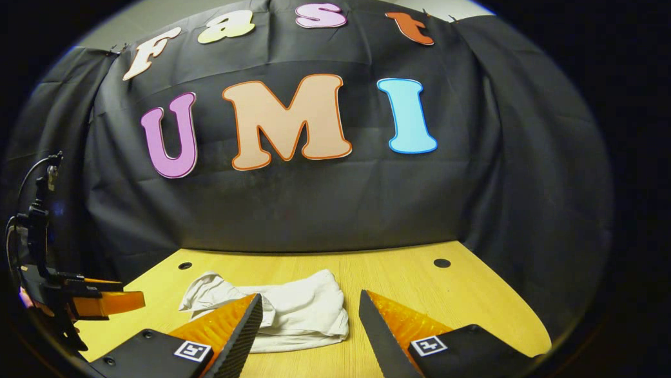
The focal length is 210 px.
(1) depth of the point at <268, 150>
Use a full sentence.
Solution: Seen from the camera, the point at <268, 150> lies at a depth of 21.7 inches.
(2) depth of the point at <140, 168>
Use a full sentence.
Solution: Seen from the camera, the point at <140, 168> lies at a depth of 19.0 inches.
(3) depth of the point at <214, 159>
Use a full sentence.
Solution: Seen from the camera, the point at <214, 159> lies at a depth of 21.0 inches.
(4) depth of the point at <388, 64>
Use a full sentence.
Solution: Seen from the camera, the point at <388, 64> lies at a depth of 22.3 inches.
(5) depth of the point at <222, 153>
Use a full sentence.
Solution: Seen from the camera, the point at <222, 153> lies at a depth of 21.0 inches.
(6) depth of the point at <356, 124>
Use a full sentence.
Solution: Seen from the camera, the point at <356, 124> lies at a depth of 22.5 inches.
